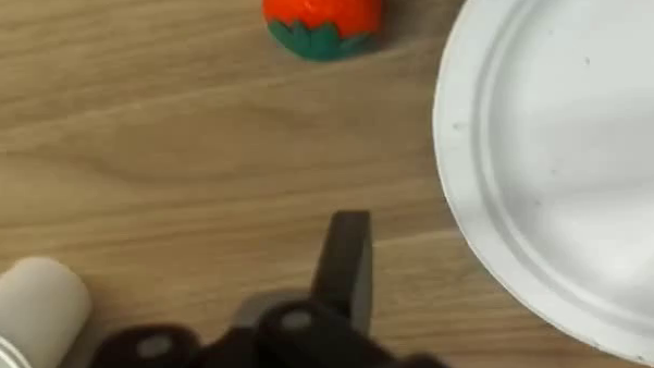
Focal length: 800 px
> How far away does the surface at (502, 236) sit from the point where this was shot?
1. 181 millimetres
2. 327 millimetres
2
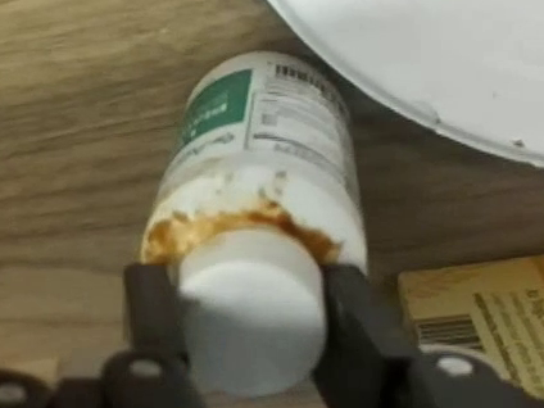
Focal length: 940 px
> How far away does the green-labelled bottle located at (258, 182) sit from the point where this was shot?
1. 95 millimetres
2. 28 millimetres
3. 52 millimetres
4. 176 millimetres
4
